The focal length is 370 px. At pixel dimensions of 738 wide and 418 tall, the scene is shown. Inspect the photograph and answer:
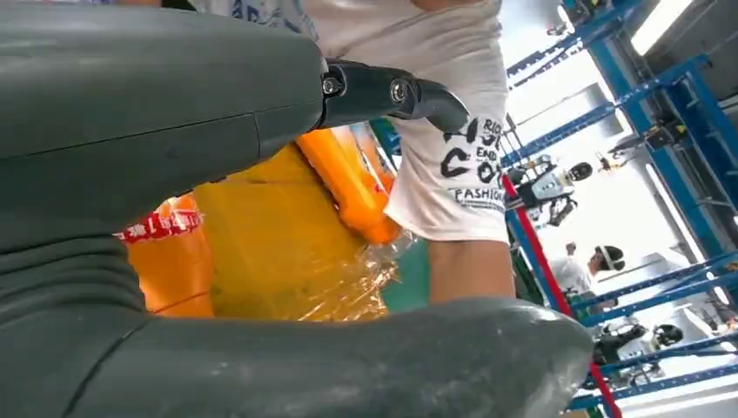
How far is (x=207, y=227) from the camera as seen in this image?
28.1 cm

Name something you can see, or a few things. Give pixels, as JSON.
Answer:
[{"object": "yellow sheet", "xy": [279, 245]}]
